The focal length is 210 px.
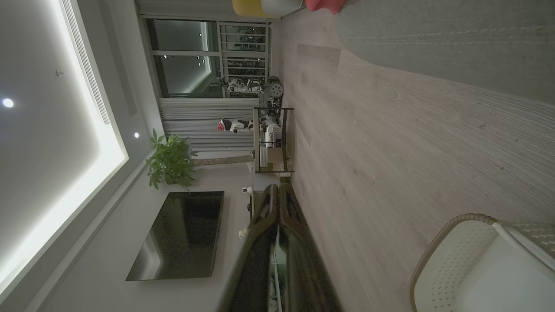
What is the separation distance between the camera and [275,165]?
2.573 metres

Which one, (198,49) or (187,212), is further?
(198,49)

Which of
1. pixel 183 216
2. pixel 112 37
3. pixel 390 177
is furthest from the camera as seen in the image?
pixel 112 37

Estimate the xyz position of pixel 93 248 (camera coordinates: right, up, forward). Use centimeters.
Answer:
(-216.9, -108.9, 248.5)

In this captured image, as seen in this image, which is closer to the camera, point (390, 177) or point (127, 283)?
point (390, 177)

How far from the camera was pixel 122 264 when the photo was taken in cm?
230.4

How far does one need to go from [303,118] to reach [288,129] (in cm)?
83.7

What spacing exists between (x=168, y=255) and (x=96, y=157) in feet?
6.496

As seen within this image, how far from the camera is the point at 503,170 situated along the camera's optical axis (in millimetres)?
422

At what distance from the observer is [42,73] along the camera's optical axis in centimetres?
235.2

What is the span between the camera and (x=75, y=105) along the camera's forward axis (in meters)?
2.780

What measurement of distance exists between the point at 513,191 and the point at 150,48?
4.465m

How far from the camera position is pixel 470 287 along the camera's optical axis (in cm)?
42.8

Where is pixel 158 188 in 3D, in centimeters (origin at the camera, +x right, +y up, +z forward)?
(-186.8, -51.9, 338.6)

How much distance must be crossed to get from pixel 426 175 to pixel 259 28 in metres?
3.770

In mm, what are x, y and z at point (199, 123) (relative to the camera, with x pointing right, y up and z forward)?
(-1440, 594, 4027)

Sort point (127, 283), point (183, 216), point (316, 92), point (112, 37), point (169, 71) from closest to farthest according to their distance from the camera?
point (316, 92)
point (127, 283)
point (183, 216)
point (112, 37)
point (169, 71)

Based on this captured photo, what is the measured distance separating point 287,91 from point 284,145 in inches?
30.77

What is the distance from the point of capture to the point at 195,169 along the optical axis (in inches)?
146.70

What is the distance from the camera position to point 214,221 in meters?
2.630

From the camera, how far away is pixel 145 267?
220.4cm

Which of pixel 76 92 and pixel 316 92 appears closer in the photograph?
pixel 316 92

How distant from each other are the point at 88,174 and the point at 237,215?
7.106 ft
